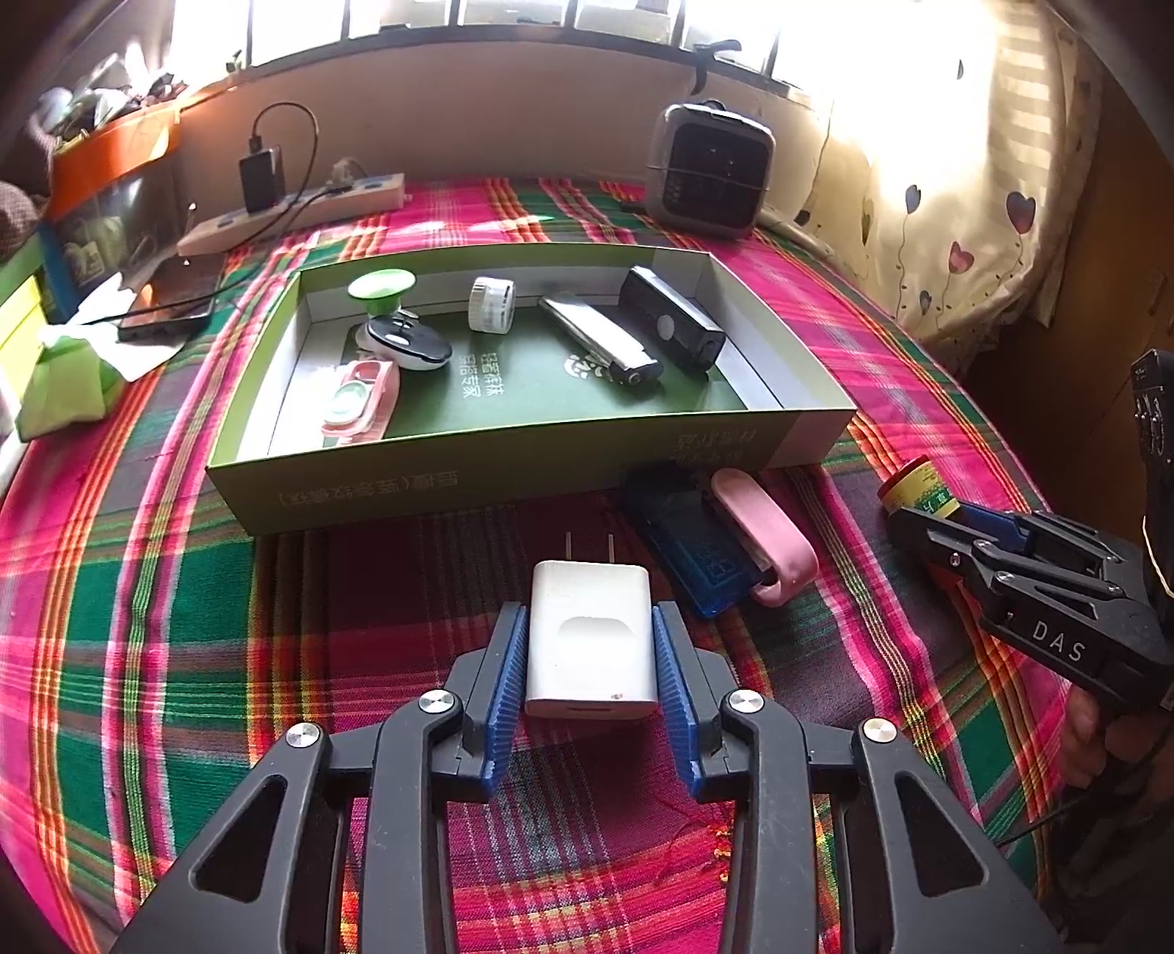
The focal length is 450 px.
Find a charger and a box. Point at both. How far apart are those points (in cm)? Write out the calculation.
Charger: pixel (593, 660), depth: about 10.5 cm
Box: pixel (588, 422), depth: about 13.1 cm
Offset across the image: about 6.2 cm
Depth offset = 13.1 - 10.5 = 2.6 cm
Distance = sqrt(offset across the image^2 + depth offset^2) = sqrt(6.2^2 + 2.6^2) = 6.7 cm
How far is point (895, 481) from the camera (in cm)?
16.2
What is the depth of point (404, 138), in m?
0.39
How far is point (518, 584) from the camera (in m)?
0.14
